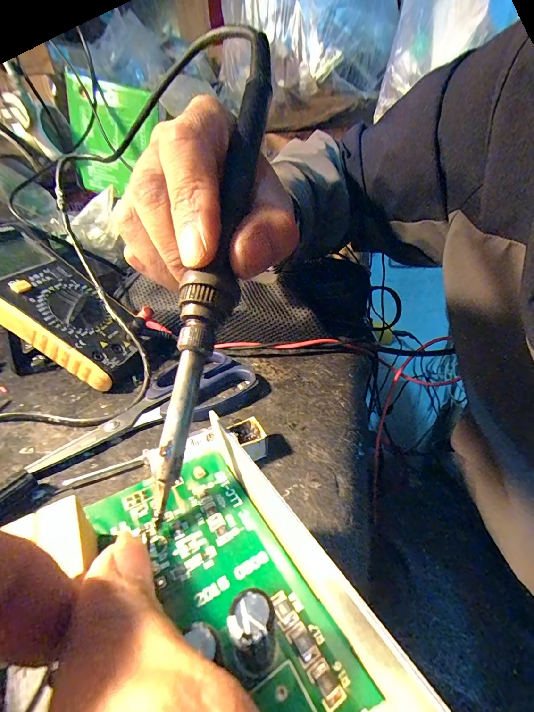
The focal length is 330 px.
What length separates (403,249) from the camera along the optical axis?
34.0 centimetres

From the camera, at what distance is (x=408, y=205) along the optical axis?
0.919ft

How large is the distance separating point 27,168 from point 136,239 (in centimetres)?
47.0

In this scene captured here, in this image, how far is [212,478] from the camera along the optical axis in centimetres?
12.2

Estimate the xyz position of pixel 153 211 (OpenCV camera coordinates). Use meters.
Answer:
(-0.043, -0.054, 0.122)

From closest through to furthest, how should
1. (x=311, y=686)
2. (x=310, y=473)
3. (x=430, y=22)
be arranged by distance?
1. (x=311, y=686)
2. (x=310, y=473)
3. (x=430, y=22)

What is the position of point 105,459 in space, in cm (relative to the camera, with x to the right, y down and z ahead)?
(-10.6, 6.9, 21.4)

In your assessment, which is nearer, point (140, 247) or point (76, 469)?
point (140, 247)

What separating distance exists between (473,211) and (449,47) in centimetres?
24.8

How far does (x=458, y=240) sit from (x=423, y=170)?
69 mm

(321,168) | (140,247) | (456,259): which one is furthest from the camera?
(321,168)

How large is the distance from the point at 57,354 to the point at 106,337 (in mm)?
39

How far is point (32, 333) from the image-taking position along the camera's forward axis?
0.838ft

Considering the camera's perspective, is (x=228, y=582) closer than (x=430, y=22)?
Yes

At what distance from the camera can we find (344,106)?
0.410 m

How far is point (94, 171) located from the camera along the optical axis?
46.8 cm

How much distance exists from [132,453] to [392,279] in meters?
0.604

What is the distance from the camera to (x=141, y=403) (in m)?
0.248

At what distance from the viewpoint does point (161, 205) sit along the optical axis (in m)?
0.121

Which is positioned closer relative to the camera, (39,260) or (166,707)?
(166,707)

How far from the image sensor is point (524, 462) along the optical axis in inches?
9.20

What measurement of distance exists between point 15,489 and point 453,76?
38.9 cm

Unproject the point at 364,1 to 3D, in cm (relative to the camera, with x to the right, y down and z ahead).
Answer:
(10.3, -37.2, 34.2)
